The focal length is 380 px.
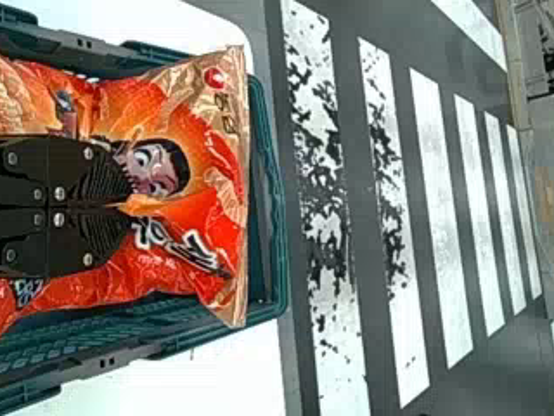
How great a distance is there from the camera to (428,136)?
3049 mm

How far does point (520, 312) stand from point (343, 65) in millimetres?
3733

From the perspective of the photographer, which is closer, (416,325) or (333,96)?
(333,96)

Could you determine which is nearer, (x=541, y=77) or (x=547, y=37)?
(x=541, y=77)

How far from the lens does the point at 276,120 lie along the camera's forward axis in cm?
171.7

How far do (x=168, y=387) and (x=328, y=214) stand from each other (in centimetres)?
159.8

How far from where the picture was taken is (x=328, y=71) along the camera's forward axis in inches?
82.68

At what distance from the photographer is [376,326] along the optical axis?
2.14 m

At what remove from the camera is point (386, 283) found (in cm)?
228.6

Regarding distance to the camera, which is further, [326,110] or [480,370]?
[480,370]

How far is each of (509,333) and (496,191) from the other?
1.49 m

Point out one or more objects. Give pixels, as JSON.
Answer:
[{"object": "snack bag", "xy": [177, 104]}, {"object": "basket", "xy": [277, 200]}]

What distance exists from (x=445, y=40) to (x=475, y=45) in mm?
1021

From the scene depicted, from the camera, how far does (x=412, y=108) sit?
289.2cm

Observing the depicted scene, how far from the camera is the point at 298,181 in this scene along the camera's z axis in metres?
1.79

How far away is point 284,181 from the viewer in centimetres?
171.9

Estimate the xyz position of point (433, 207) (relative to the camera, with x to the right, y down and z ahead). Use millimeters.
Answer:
(1180, -7, 2929)

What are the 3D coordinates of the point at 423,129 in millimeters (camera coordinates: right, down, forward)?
(1128, -614, 2988)
